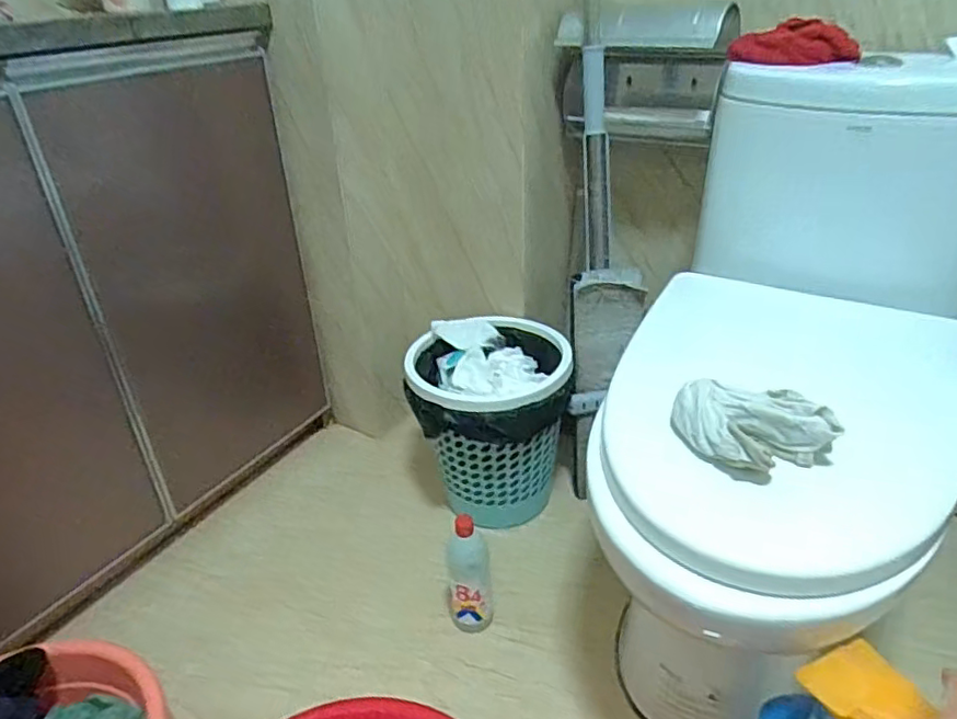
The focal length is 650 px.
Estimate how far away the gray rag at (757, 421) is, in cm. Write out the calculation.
Edge pixels: (671, 409), (843, 432)
True span ≈ 16.3 cm
Apparent span = √((843 - 671)² + (432 - 409)²) = 174 px
Distance = focal length × true span / apparent span = 650 × 16.3 / 174 = 60.9 cm
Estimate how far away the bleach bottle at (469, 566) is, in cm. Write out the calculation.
Edge pixels: (465, 514), (472, 632)
True span ≈ 16.7 cm
Apparent span = √((472 - 465)² + (632 - 514)²) = 118 px
Distance = focal length × true span / apparent span = 650 × 16.7 / 118 = 92.0 cm
